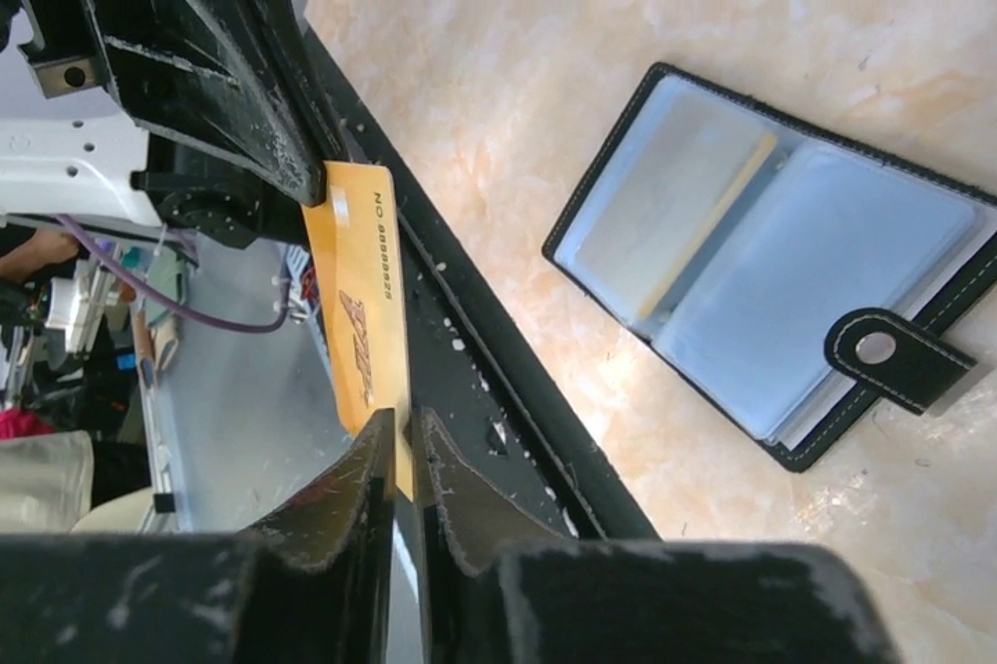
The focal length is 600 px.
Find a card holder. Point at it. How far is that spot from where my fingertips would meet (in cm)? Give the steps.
Where the fingertips would meet: pixel (404, 418), depth: about 14.9 cm
Card holder: pixel (748, 228), depth: about 22.6 cm
Forward = object depth - fingertip depth = 22.6 - 14.9 = 7.7 cm
Right of the fingertips: about 12.9 cm
Down from the fingertips: about -6.1 cm
Total distance = sqrt(forward^2 + right^2 + down^2) = sqrt(7.7^2 + 12.9^2 + (-6.1)^2) = 16.2 cm
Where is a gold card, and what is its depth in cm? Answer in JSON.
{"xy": [352, 224], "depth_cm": 14.4}
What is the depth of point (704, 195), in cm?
24.2
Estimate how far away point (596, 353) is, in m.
0.288
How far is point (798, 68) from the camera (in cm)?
22.7
